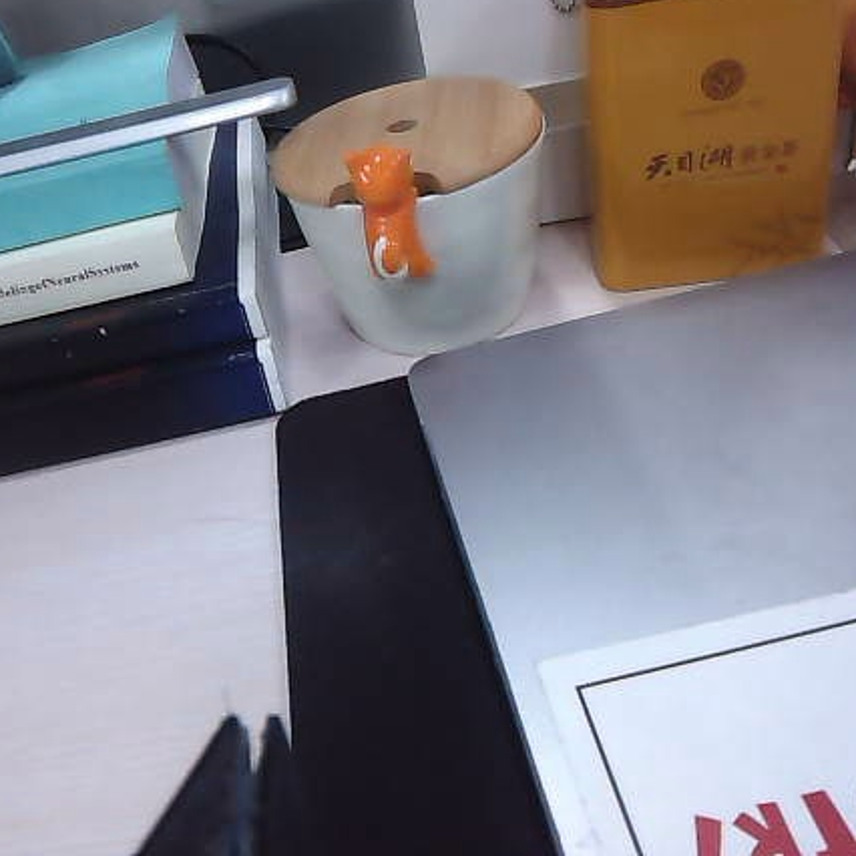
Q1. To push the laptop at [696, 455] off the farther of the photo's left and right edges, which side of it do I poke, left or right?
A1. right

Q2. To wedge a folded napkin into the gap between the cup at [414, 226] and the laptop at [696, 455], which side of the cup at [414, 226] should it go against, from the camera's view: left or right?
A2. right

